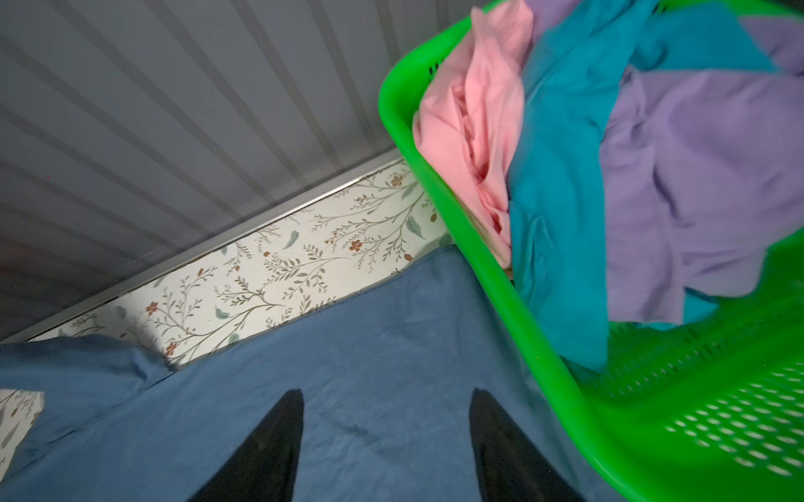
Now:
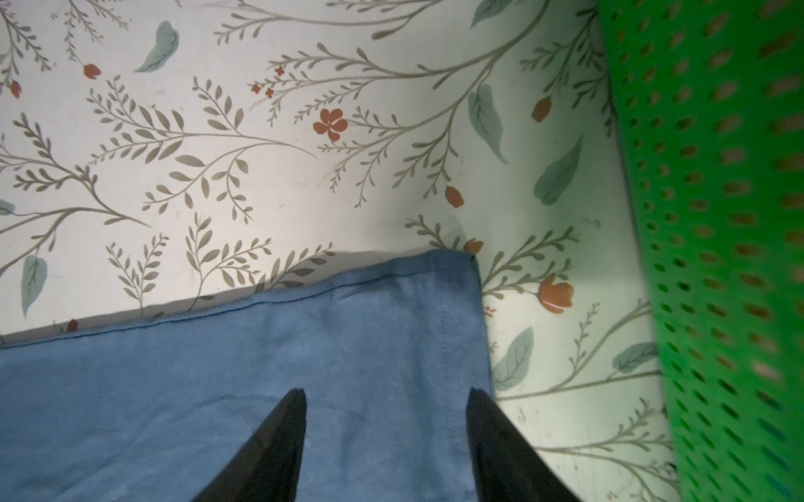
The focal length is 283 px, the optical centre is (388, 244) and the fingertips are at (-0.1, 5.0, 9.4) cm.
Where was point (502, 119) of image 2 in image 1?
[420, 224]
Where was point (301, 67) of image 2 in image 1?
[343, 230]
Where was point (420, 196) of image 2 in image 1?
[394, 261]
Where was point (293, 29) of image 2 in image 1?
[339, 219]
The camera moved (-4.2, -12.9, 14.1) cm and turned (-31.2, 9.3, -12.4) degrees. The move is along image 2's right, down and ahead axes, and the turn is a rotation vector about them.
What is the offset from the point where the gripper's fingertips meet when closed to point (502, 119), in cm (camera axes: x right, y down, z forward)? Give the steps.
In image 1: (420, 224)
Lens distortion: small
Without the rotation = (420, 224) rotated by (31.2, -9.3, 12.4) degrees = (399, 50)
Parallax in x = 399 - 502 = -103 px
Pixels from centre = 399 - 388 = 11 px
Depth = (focal length * move right - pixels from centre * move ahead) / parallax = (283 * (-4.2) - 11 * 14.1) / (-103) = (-1188.6 - 155.1) / (-103) = -1343.7 / (-103) = 13.0 cm
Right of the camera ~ 5.3 cm
Down from the camera ~ -5.4 cm
Offset = (right, down, depth) - fingertips = (5.3, -5.4, 13.0) - (-0.1, 5.0, 9.4) = (5.4, -10.4, 3.6) cm
Between the fingers? no
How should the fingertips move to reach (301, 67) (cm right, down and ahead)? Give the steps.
In image 1: (343, 230)
Lens distortion: small, but non-square pixels can throw off triangulation
Estimated depth ~ 13.2 cm
Right of the camera ~ -4.1 cm
Down from the camera ~ -7.7 cm
Offset = (right, down, depth) - fingertips = (-4.1, -7.7, 13.2) - (-0.1, 5.0, 9.4) = (-4.0, -12.7, 3.8) cm
Between the fingers? no
